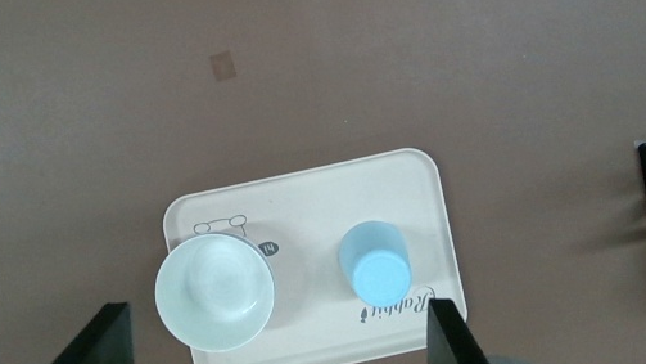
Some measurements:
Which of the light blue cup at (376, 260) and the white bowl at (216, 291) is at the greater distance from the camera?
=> the white bowl
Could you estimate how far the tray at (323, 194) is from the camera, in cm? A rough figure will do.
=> The camera is 55 centimetres from the tray at (323, 194).
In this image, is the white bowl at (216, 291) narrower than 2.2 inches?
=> Nope.
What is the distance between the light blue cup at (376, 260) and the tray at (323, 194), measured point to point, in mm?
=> Estimated: 109 millimetres.
